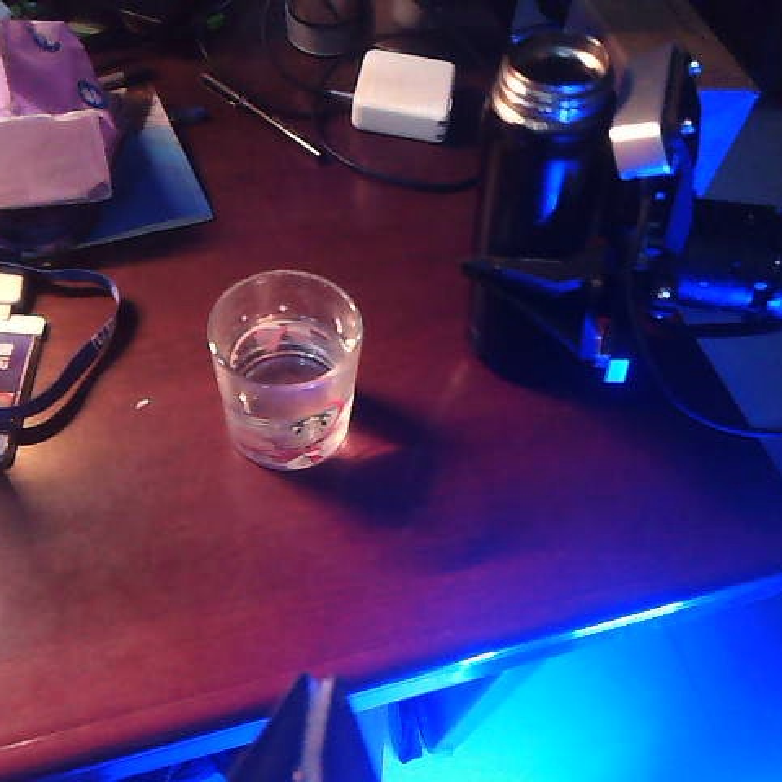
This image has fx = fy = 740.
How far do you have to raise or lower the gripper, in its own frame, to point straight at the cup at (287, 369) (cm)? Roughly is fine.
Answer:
Move 12 cm down.
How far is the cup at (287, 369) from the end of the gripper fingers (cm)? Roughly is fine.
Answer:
About 34 cm straight-line.
